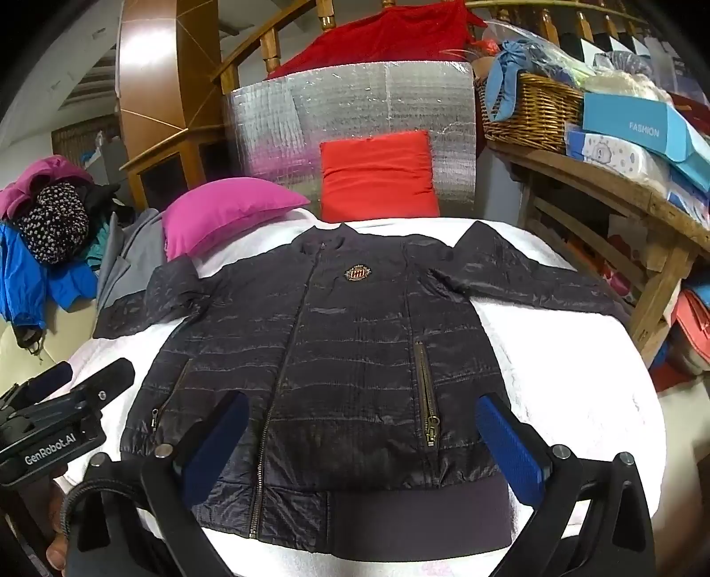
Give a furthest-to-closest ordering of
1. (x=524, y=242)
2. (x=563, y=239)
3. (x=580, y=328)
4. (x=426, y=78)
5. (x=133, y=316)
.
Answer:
(x=563, y=239)
(x=426, y=78)
(x=524, y=242)
(x=133, y=316)
(x=580, y=328)

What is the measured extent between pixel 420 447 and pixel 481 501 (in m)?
0.079

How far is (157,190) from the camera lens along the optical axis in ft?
2.760

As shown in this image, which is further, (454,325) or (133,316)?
(133,316)

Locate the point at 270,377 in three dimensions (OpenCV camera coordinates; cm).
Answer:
(-10.9, 8.3, 31.4)

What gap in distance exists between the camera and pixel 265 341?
0.371m

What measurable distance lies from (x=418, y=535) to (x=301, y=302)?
0.374 metres

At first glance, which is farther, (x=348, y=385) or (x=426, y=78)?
(x=426, y=78)

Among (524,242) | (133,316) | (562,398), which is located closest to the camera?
(562,398)

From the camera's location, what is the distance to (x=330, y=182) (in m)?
0.889

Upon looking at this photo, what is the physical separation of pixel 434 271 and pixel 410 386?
21.1cm

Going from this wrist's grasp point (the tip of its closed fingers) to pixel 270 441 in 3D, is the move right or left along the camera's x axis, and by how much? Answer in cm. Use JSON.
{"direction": "left", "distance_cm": 9.1}

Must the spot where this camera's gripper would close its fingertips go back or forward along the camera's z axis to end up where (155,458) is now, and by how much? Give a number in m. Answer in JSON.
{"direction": "back", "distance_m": 0.073}

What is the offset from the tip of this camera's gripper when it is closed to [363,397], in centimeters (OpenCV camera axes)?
(0.3, 5.6, 15.0)

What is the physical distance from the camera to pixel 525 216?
3.156 feet

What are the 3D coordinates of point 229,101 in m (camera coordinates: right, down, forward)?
(-0.533, -0.847, 0.777)

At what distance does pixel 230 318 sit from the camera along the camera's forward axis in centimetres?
43.5

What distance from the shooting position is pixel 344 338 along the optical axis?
1.176ft

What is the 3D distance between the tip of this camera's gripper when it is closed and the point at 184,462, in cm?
8.8

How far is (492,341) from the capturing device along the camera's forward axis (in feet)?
1.165

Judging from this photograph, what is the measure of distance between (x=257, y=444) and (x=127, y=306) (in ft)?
1.887

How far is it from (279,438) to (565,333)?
42.5 centimetres

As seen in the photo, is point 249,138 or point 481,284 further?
point 249,138

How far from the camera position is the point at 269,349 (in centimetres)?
35.7

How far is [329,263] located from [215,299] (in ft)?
0.790

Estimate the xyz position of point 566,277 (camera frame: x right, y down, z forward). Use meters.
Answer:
(0.413, -0.063, 0.433)

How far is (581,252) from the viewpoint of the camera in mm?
745
